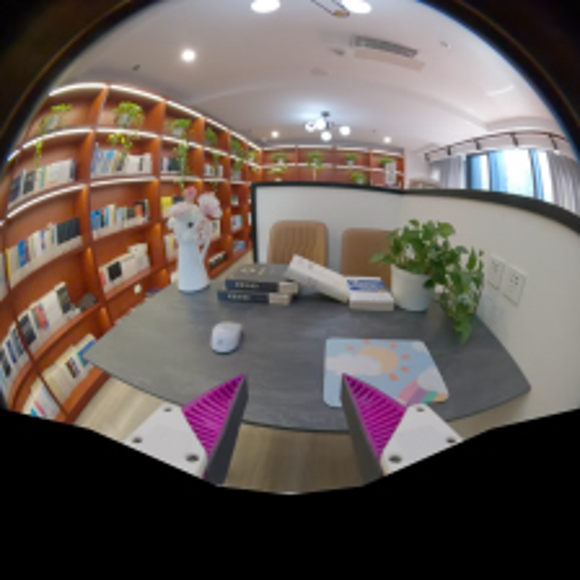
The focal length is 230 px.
**Question:** Which has the lower depth value, the light mouse mat @ 381,368 or the spot at pixel 431,400? Use a full sentence.
**Answer:** Of the light mouse mat @ 381,368 and the spot at pixel 431,400, the lower depth value goes to the spot at pixel 431,400.

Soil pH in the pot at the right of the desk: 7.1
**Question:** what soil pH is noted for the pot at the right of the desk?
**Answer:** The soil pH is 7.1.

**Question:** Estimate depth: the small grey mouse @ 226,335. Use a full sentence.
**Answer:** The camera is separated from the small grey mouse @ 226,335 by 48.4 centimeters.

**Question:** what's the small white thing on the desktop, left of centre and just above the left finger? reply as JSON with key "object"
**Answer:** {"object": "computer mouse"}

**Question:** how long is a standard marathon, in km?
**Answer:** A marathon is 42.195 km long.

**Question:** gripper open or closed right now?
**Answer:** The gripper is open.

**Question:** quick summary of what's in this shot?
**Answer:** A gripper with two magenta-lined fingers faces a dark grey desk with books, a mouse, a mat, a vase of flowers and a potted plant, with wooden bookshelves on the left.

